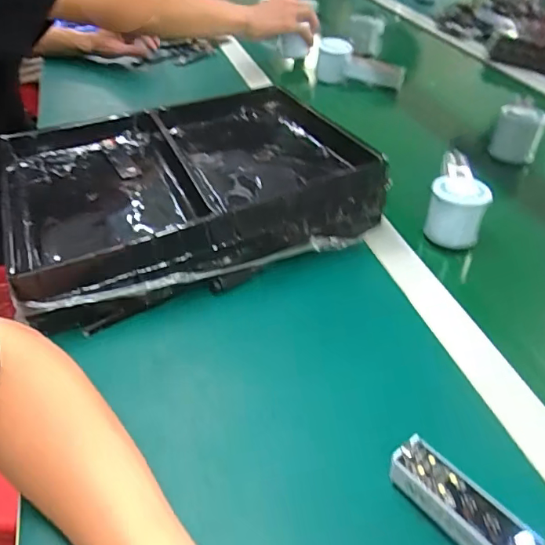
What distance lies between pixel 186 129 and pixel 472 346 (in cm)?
43.4

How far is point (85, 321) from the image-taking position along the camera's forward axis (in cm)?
44.0

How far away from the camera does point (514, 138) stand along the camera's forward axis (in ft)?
2.145

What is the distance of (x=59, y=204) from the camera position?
1.734 ft

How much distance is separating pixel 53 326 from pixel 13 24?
0.476 meters

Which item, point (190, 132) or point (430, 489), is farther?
point (190, 132)

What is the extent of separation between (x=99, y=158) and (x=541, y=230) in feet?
1.945

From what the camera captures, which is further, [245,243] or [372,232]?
[372,232]

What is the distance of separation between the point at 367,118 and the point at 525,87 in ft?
0.877

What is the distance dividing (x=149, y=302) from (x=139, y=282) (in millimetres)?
24

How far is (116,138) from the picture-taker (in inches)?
24.61

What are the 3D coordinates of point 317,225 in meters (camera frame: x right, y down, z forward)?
(0.044, -0.046, 0.483)

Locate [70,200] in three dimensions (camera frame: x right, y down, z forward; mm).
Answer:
(-220, -78, 530)

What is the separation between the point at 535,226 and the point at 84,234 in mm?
585

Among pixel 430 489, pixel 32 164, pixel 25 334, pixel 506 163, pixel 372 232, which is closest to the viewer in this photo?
pixel 430 489

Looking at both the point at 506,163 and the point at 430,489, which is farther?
the point at 506,163

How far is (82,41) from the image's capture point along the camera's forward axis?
905mm

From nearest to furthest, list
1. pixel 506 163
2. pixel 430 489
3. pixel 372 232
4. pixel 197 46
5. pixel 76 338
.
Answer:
pixel 430 489, pixel 76 338, pixel 372 232, pixel 506 163, pixel 197 46

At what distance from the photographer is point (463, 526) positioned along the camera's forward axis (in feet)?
0.967

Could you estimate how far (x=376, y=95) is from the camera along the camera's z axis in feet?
2.858

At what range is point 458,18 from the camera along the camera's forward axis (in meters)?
1.036

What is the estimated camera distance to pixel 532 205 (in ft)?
2.244

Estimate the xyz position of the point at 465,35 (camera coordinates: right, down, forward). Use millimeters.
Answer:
(396, -488, 1021)
